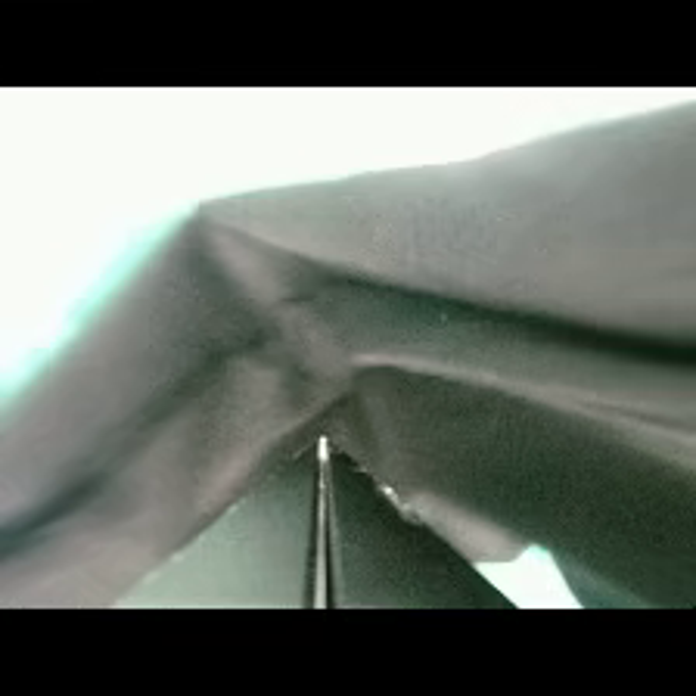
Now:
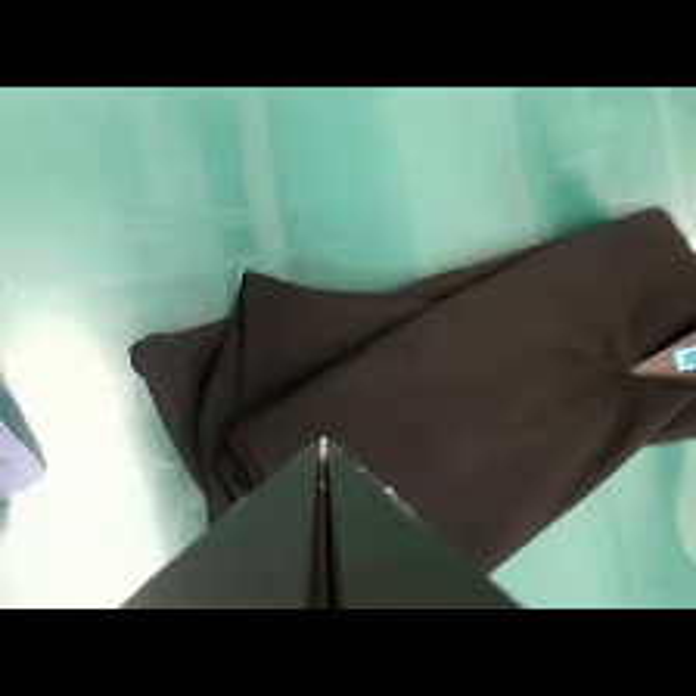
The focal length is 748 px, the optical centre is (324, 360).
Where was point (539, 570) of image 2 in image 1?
out of view
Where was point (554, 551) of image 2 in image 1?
out of view
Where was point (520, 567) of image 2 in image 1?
out of view
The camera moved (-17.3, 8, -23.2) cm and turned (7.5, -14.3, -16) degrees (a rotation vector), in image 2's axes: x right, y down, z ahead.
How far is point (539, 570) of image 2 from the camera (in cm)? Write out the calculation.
In image 1: out of view, so can't triangulate
Estimated depth ≈ 48.7 cm
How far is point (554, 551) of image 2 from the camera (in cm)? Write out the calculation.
In image 1: out of view, so can't triangulate
Estimated depth ≈ 49.1 cm
